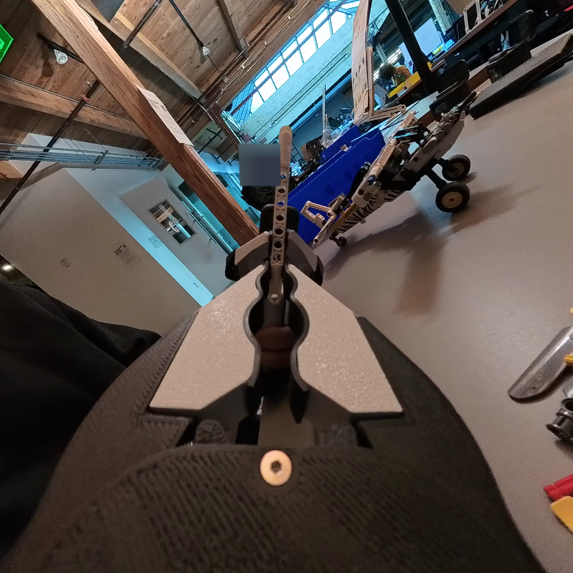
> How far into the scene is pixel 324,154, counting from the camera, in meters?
1.963
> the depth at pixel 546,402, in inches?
4.6
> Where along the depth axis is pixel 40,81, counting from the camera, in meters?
2.922
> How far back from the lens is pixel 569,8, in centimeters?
165.2
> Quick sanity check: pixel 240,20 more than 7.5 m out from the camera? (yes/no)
no
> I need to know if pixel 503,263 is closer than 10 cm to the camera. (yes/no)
no
